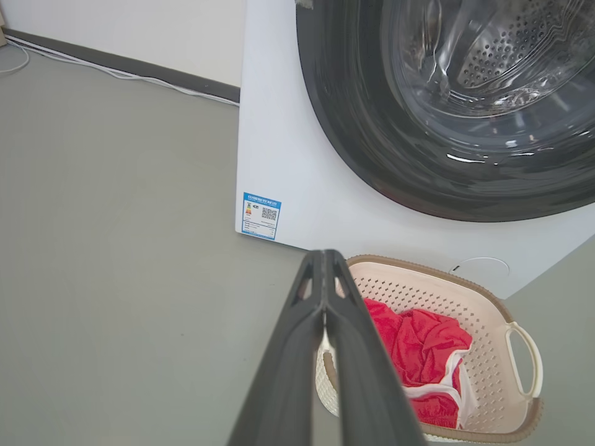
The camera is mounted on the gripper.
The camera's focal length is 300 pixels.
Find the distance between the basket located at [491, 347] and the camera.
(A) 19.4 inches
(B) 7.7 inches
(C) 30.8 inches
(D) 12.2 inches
(A) 19.4 inches
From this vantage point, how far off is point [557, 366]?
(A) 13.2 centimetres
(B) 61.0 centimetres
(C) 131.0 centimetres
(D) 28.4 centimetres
(B) 61.0 centimetres
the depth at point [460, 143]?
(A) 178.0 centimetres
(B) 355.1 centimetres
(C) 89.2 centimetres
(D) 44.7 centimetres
(D) 44.7 centimetres
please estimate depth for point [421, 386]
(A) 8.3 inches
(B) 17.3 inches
(B) 17.3 inches
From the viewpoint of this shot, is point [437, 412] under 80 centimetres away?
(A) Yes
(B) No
(A) Yes
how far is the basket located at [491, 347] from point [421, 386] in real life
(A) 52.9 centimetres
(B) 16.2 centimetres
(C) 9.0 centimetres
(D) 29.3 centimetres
(B) 16.2 centimetres
